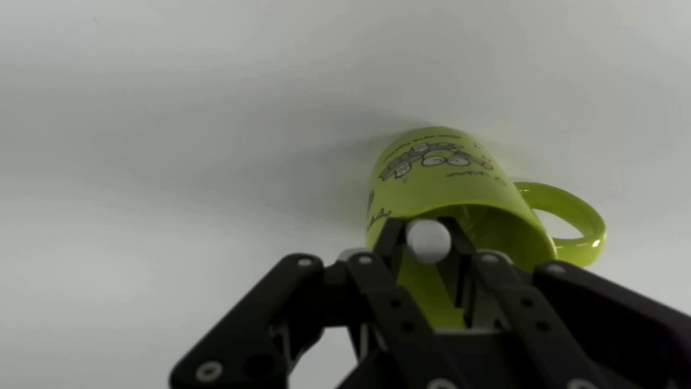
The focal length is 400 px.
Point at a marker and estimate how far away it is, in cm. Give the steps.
Location: (429, 241)
Edge pixels: (406, 241), (451, 241)
Span in pixels = 451 - 406 = 45 px
Real span ≈ 1.6 cm
Depth = focal length · real span / span in pixels = 400 · 1.6 / 45 = 14.2 cm
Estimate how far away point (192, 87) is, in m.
0.239
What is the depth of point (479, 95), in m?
0.231
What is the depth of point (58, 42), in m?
0.232
